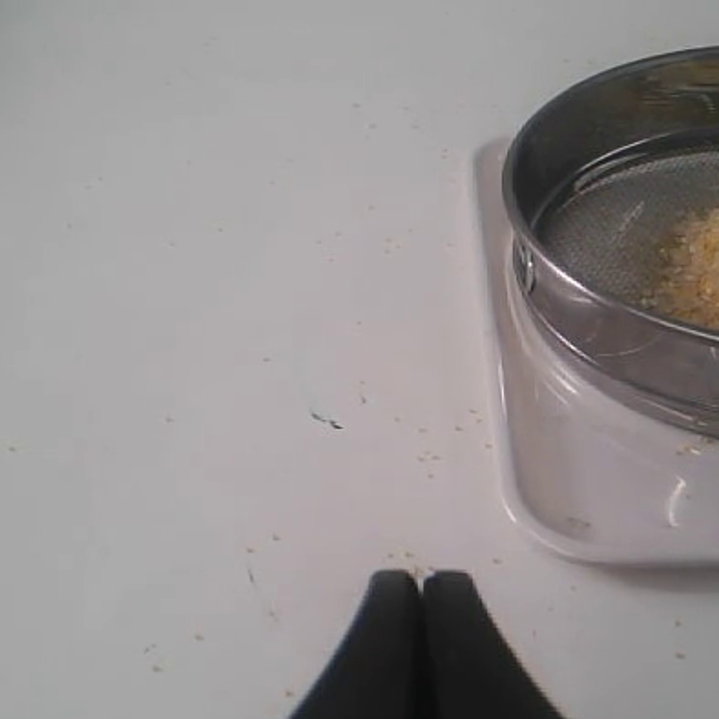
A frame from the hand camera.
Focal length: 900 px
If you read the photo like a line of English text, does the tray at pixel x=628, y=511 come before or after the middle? after
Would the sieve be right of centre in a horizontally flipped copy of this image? no
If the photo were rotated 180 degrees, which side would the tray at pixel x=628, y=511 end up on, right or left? left
